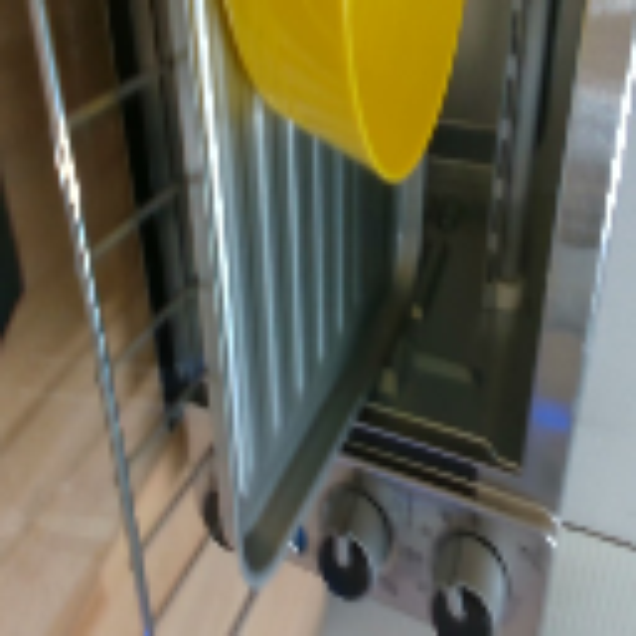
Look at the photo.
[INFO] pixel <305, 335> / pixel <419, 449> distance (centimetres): 8.1
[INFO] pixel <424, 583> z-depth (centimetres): 32.2
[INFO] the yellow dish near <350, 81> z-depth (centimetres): 16.1
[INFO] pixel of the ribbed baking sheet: <305, 260>
